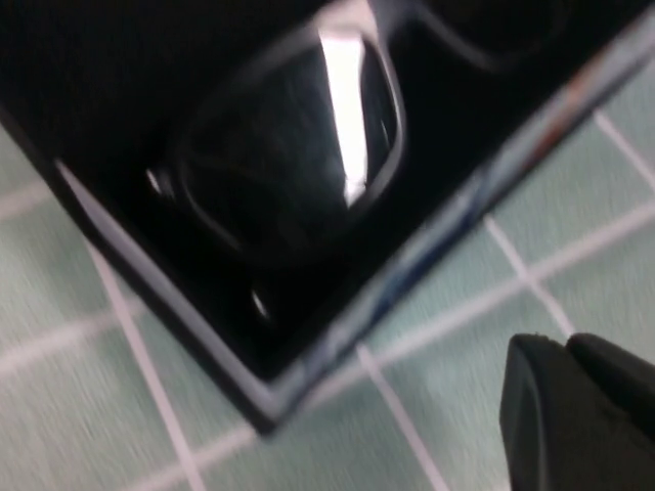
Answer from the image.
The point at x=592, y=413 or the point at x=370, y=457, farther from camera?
The point at x=370, y=457.
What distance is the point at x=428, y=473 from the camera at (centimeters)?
16 centimeters.
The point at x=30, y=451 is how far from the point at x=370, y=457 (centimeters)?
8 centimeters.
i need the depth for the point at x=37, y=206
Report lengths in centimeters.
18 centimeters.
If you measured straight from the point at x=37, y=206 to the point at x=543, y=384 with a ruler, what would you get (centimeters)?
15 centimeters.
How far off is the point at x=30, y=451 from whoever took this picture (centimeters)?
15 centimeters.
